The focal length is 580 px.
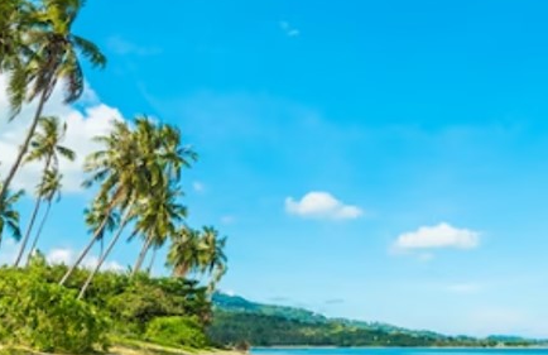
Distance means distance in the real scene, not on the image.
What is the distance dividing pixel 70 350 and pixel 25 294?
2651 millimetres

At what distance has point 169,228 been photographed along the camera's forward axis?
153 feet

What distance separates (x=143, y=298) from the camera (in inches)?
1700

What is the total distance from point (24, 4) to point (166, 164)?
18.6 m

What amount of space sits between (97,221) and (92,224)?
2.24 m

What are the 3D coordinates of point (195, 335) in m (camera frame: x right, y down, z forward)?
(-5.67, 11.73, 42.88)

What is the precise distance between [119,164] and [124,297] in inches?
425

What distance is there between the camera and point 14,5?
2251cm

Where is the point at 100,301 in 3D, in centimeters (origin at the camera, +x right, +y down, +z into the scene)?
(-1152, 843, 3987)

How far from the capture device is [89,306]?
23510 millimetres

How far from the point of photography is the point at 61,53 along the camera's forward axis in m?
25.1

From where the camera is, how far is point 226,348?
6502cm

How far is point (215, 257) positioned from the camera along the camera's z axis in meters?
72.6

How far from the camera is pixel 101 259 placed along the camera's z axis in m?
40.1

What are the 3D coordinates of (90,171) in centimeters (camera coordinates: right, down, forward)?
(-1194, -31, 3958)

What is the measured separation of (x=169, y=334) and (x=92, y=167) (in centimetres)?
1258

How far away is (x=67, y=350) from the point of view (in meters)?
21.6
